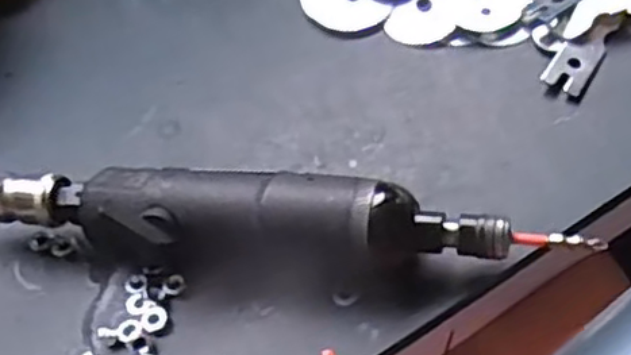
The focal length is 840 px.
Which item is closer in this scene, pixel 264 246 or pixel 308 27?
pixel 264 246

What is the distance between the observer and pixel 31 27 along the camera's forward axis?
50.2 cm

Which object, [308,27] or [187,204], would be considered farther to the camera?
[308,27]

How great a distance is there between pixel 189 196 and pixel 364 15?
0.154 meters

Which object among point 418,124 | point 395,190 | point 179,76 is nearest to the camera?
point 395,190

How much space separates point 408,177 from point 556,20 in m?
0.118

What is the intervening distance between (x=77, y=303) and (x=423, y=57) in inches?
7.95

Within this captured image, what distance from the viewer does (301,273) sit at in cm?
36.7

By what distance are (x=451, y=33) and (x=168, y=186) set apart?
0.167 m

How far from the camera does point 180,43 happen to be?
475 millimetres

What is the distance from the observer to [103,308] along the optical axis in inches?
15.27

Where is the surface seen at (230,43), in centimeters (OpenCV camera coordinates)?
(-4.3, -7.0, 46.8)

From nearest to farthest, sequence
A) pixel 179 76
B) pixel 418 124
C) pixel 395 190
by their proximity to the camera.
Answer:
pixel 395 190
pixel 418 124
pixel 179 76

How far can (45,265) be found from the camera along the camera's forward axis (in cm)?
41.2

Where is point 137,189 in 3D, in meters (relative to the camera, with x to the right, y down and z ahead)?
(-0.071, 0.005, 0.368)

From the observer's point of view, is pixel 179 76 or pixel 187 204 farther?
pixel 179 76

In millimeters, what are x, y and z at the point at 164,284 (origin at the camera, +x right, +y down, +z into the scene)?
(-64, 47, 386)

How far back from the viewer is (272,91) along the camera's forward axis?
1.464 ft

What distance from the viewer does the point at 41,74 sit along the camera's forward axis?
1.584 ft

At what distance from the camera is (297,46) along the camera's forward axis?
0.458 m

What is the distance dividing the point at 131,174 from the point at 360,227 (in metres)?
0.106

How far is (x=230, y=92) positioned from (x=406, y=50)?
0.092m

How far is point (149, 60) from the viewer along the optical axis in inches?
18.60
